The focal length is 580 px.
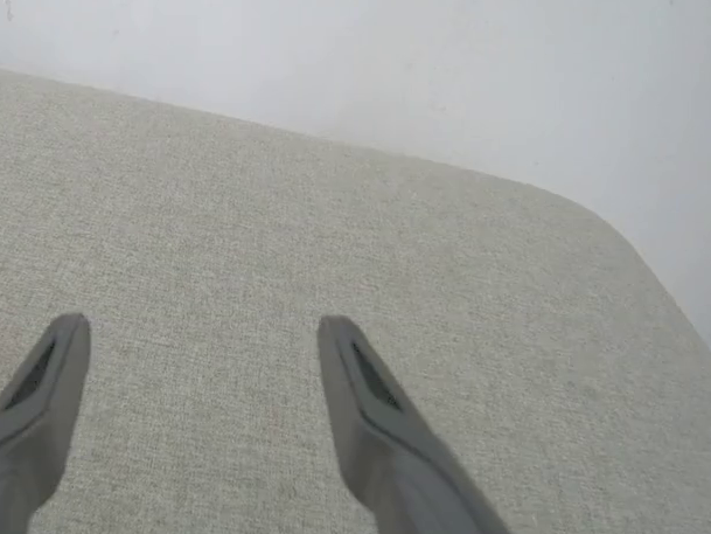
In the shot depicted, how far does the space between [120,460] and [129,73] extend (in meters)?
0.469

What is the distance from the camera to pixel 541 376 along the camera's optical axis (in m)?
0.322

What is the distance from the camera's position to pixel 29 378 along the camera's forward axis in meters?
0.081

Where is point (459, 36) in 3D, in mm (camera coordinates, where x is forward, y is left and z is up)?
(572, -93, 213)

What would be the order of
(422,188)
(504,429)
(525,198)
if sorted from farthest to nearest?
(525,198) → (422,188) → (504,429)

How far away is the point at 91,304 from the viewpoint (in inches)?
9.37

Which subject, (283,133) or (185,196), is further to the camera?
(283,133)

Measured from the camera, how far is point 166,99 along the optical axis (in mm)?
576

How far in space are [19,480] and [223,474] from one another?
0.151 metres

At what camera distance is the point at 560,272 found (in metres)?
0.419

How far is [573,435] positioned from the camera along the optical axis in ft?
0.982

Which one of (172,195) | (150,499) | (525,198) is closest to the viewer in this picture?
(150,499)

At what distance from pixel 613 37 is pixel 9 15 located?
0.569 metres

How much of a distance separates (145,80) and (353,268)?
14.38 inches

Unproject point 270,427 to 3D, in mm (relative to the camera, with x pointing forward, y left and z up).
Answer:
(232, 34, -64)

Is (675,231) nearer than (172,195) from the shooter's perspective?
No

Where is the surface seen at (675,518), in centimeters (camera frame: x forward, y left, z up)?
(28.8, -13.5, -10.9)

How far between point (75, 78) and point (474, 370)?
485 millimetres

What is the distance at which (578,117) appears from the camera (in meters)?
0.639

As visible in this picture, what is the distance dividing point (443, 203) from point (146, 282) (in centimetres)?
24.4

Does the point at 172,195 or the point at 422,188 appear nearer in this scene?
the point at 172,195

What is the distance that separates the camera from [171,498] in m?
0.197

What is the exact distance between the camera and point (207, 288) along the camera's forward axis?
10.74 inches
